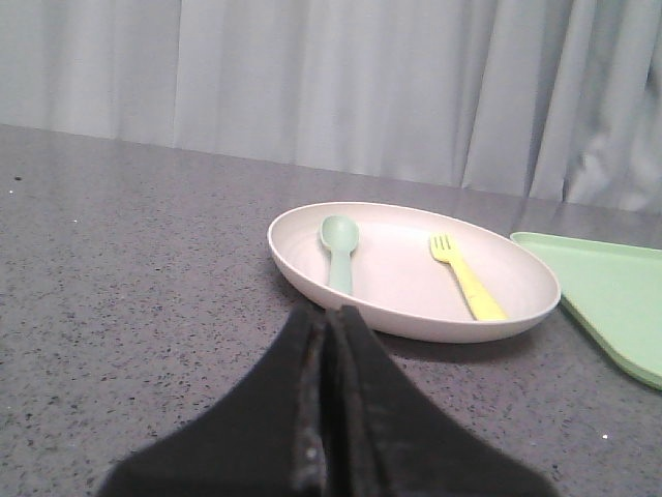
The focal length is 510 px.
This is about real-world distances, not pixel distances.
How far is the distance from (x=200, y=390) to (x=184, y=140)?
1.877 feet

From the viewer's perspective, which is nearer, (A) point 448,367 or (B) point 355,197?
(A) point 448,367

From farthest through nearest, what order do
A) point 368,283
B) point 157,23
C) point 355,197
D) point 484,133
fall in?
1. point 484,133
2. point 157,23
3. point 355,197
4. point 368,283

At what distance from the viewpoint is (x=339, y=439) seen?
8.9 cm

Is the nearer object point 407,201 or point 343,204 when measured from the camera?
point 343,204

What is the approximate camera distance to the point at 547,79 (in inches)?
29.12

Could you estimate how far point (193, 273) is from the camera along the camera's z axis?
14.95 inches

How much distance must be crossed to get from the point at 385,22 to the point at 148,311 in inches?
21.80

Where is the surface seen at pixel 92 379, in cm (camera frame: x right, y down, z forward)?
(-11.9, 7.7, 25.5)

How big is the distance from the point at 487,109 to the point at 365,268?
43.3 cm

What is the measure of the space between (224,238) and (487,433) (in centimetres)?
28.0

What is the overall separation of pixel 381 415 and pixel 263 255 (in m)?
0.37

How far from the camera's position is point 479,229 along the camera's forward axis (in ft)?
1.59

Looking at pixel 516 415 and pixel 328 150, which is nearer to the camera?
pixel 516 415

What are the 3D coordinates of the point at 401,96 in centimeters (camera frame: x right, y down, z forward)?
(10.3, -19.0, 75.0)

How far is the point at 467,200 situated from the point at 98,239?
0.49 meters

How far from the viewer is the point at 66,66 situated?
0.73 meters

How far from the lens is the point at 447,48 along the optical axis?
727mm

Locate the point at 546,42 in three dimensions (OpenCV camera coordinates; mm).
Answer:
(303, -258, 722)

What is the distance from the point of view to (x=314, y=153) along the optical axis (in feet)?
2.55

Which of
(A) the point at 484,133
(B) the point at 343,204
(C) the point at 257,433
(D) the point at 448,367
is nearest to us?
(C) the point at 257,433

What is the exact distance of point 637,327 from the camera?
0.40 meters

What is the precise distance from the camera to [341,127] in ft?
2.51
